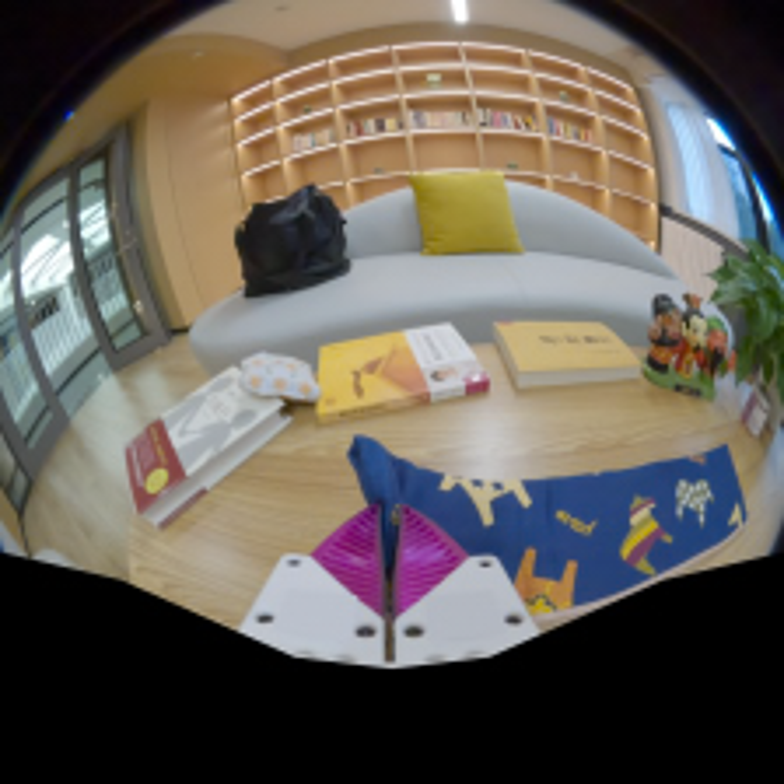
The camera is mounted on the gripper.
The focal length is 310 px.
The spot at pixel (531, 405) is 0.0cm above the table.
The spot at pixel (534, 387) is 0.0cm above the table.
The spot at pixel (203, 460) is 3.5cm above the table.
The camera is 22.9cm above the table.
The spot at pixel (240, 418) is 3.7cm above the table.
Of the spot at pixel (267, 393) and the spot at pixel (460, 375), the spot at pixel (460, 375) is lower.
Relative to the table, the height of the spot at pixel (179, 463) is 3.6cm.
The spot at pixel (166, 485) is 3.5cm above the table.
